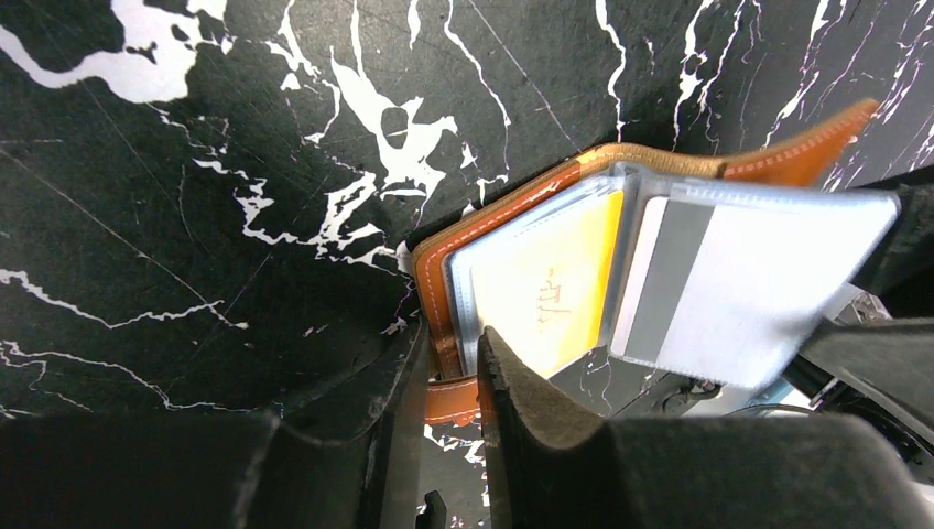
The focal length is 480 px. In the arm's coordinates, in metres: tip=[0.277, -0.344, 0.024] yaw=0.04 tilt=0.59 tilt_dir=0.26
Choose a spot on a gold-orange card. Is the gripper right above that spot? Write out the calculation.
Gold-orange card: at (556, 299)
Spot straight below the gripper: (450, 325)
Error right in the image ≈ 0.040 m
Error up in the image ≈ -0.007 m (measured parallel to the ground, though from here the point appears above the landing spot)
Image right, in the arm's axes = (cos(yaw), sin(yaw)) = (cos(0.04), sin(0.04)) = (0.999, 0.040)
Image up, in the arm's axes = (-sin(yaw), cos(yaw)) = (-0.040, 0.999)
Move = error right * image right + error up * image up = 0.040 * (0.999, 0.040) + (-0.007) * (-0.040, 0.999) = (0.040, -0.005) m
Goal = tip + move = (0.277, -0.344) + (0.040, -0.005) = (0.317, -0.349) m
Distance to move = sqrt(0.040^2 + (-0.005)^2) = 0.040 m
Lined up (within 0.02 m)? 0.040 >= 0.02, so no
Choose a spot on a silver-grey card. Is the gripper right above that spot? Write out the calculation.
Silver-grey card: at (761, 287)
Spot straight below the gripper: (450, 325)
Error right in the image ≈ 0.084 m
Error up in the image ≈ 0.011 m
Image right, in the arm's axes = (cos(yaw), sin(yaw)) = (cos(0.04), sin(0.04)) = (0.999, 0.040)
Image up, in the arm's axes = (-sin(yaw), cos(yaw)) = (-0.040, 0.999)
Move = error right * image right + error up * image up = 0.084 * (0.999, 0.040) + 0.011 * (-0.040, 0.999) = (0.083, 0.014) m
Goal = tip + move = (0.277, -0.344) + (0.083, 0.014) = (0.360, -0.330) m
Distance to move = sqrt(0.083^2 + 0.014^2) = 0.084 m
Lined up (within 0.02 m)? 0.084 >= 0.02, so no
